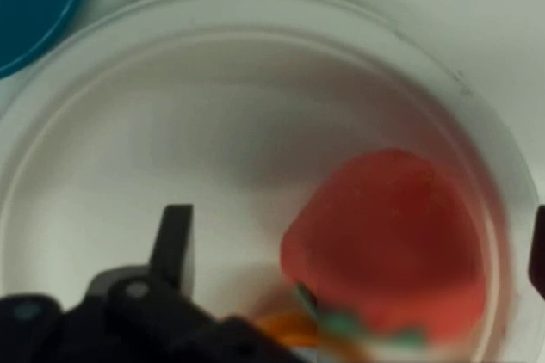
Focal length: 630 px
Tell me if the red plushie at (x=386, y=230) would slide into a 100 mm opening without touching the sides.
Yes
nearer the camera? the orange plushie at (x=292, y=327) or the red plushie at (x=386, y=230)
The red plushie
